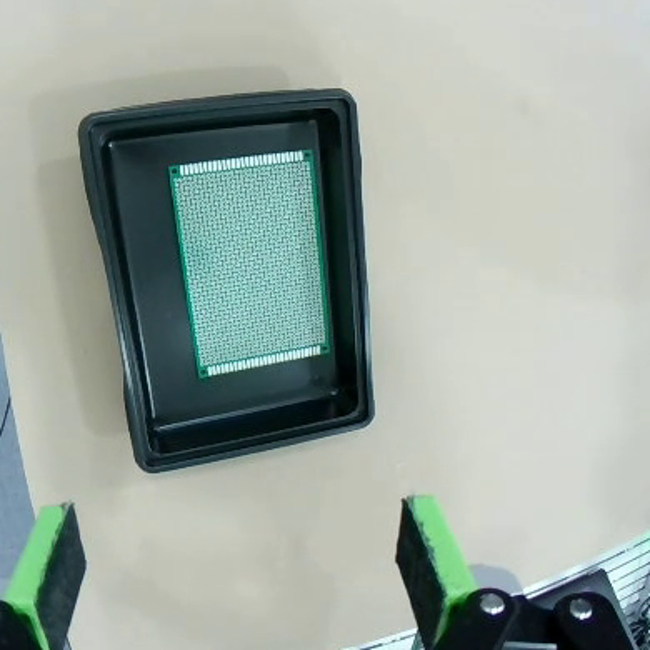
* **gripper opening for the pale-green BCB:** 3.2 inches
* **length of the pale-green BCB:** 4.7 inches
